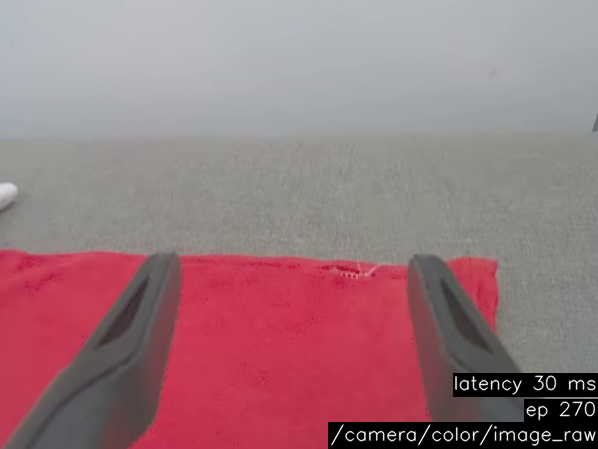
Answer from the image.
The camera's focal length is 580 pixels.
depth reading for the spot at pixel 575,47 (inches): 20
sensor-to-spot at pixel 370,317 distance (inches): 11
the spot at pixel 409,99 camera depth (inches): 22
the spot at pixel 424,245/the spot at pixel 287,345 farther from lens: spot at pixel 424,245
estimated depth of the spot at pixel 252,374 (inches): 10
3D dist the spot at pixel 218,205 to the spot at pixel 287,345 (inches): 4
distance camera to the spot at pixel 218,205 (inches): 13
